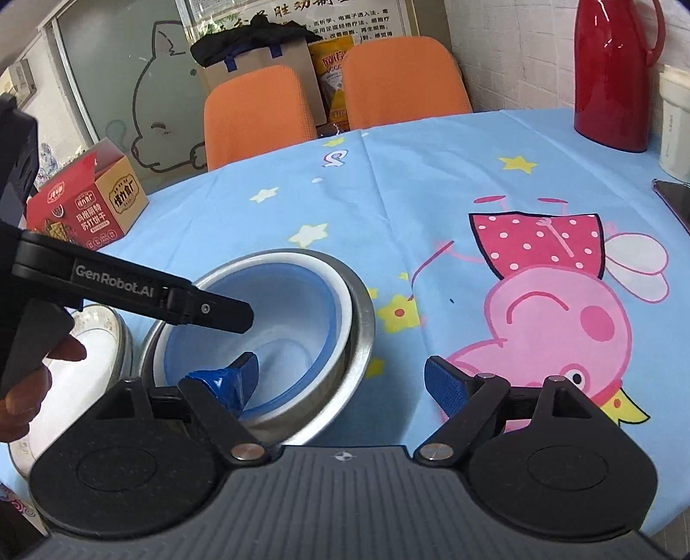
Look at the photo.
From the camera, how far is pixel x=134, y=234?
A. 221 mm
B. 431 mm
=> B
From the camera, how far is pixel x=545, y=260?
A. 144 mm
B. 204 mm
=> B
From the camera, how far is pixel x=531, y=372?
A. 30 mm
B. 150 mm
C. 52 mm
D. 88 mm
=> B
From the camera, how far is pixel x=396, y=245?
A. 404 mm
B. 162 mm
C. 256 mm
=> C
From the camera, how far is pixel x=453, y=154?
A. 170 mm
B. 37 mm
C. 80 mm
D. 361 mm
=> D
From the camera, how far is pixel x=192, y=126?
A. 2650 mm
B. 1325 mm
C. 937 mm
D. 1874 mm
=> B
